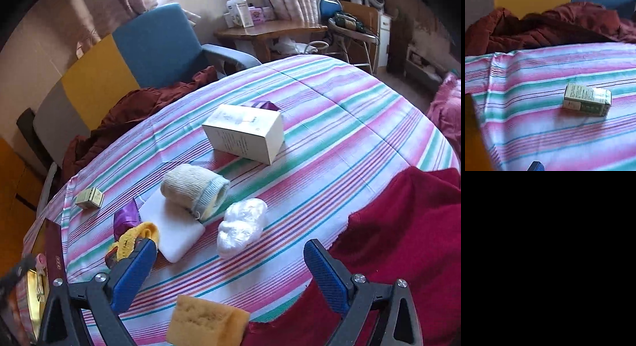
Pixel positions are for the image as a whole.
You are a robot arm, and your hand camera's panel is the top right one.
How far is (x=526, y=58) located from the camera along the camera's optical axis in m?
0.376

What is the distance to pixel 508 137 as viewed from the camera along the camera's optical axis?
0.251 m

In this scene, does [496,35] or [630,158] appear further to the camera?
[496,35]

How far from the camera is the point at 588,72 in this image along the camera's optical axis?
33.6cm

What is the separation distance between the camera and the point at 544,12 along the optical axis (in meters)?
0.528

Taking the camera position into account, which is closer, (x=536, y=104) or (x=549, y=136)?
(x=549, y=136)

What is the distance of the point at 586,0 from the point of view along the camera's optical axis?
805 millimetres

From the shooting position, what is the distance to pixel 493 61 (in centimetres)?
37.4

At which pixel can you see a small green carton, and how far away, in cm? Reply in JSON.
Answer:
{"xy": [587, 100], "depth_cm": 24.8}

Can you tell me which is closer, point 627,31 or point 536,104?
point 536,104

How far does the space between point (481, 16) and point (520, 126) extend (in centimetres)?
74.7

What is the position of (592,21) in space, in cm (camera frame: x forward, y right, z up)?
(48.2, 11.3, 19.3)

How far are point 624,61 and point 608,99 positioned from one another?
16.1 cm

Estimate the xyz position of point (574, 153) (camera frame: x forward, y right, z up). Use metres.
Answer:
(0.220, 0.031, -0.092)

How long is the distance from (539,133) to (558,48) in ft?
0.728

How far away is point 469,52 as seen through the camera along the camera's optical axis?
0.466 metres

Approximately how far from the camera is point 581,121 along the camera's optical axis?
0.843 ft

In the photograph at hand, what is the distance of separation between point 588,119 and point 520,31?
359 mm
